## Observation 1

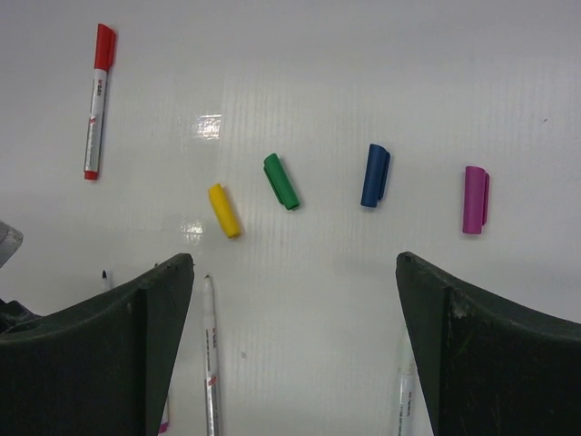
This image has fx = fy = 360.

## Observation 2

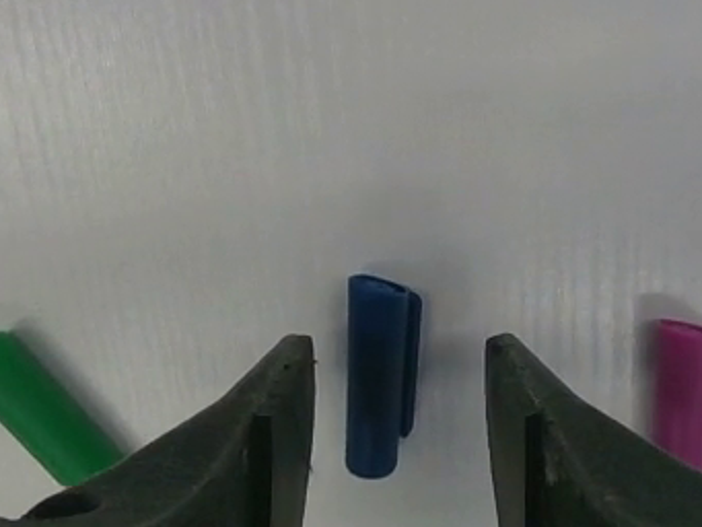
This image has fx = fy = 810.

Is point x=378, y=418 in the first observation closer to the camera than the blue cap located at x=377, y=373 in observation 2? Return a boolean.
false
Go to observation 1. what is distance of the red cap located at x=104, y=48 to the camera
317 millimeters
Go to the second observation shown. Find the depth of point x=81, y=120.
153 millimeters
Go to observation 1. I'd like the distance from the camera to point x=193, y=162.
290 millimeters
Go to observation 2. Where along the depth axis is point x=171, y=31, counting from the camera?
148 millimeters
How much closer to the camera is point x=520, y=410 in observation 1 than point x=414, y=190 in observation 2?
86 millimeters
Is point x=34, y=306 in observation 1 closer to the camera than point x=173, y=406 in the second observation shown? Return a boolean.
false
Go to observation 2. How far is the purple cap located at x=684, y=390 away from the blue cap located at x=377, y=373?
62 millimeters
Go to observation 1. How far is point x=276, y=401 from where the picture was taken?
257 millimeters
